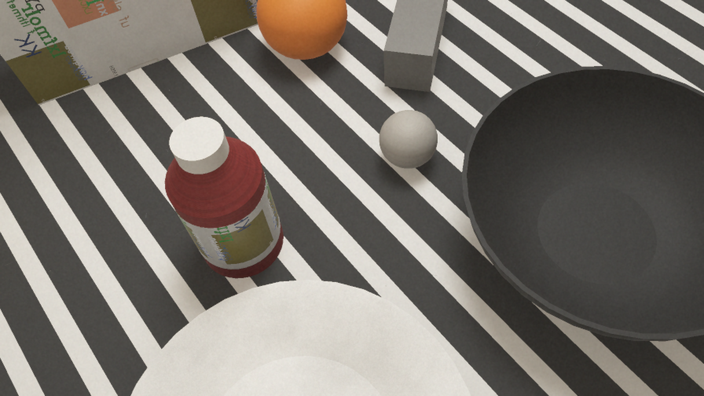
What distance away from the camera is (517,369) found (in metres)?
0.38

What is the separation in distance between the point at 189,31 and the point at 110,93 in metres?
0.09

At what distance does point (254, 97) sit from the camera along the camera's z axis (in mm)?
512

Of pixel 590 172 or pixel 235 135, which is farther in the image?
pixel 235 135

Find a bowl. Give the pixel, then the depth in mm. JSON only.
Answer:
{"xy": [595, 199], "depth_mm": 438}

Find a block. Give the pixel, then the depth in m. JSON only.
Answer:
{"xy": [413, 43], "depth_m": 0.477}

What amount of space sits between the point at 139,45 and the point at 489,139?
30.1 cm

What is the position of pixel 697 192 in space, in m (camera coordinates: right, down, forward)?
(0.233, -0.003, 0.419)

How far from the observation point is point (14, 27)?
458 mm

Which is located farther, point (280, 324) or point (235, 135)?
point (235, 135)

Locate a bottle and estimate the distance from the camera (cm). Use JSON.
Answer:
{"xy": [223, 199], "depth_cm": 35.3}

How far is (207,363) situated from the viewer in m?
0.39

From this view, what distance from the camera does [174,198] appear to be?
0.36 m

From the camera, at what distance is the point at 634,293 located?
0.40m

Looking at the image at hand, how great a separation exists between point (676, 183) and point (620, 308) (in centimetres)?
10.5

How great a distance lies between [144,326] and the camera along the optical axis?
413 millimetres

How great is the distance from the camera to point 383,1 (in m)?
0.56

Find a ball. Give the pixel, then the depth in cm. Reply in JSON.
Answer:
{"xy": [408, 139], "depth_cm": 43.3}

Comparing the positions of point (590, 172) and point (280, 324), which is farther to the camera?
point (590, 172)

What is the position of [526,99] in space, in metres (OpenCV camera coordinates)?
(0.120, -0.068, 0.428)

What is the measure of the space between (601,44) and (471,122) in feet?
0.46
